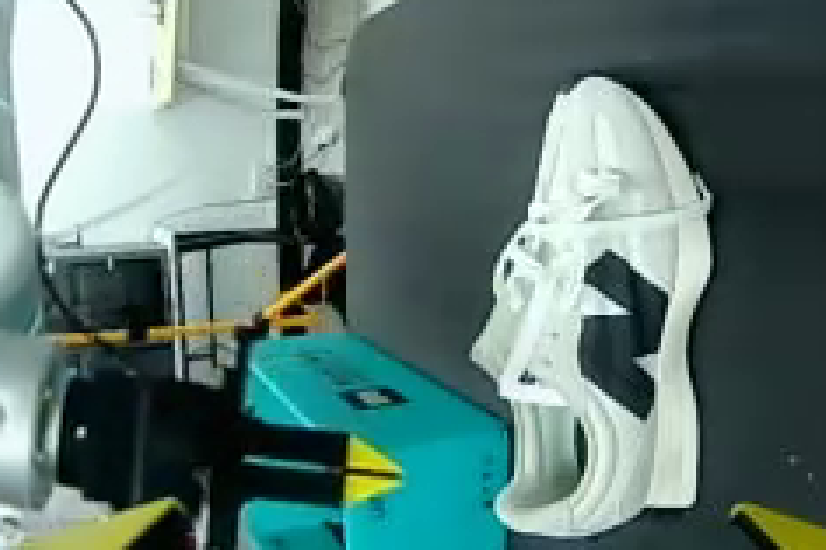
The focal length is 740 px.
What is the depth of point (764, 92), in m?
0.38
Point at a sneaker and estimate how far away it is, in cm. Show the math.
Pixel: (607, 267)
Edges: (579, 532), (604, 78)
Span in pixels = sqrt((604 - 579)**2 + (532 - 78)**2) = 455 px
Physical span ~ 27.7 cm
Distance from the camera = focal length * physical span / span in pixels = 740 * 27.7 / 455 = 45.1 cm
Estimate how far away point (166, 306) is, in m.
2.84
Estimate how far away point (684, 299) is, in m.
0.43
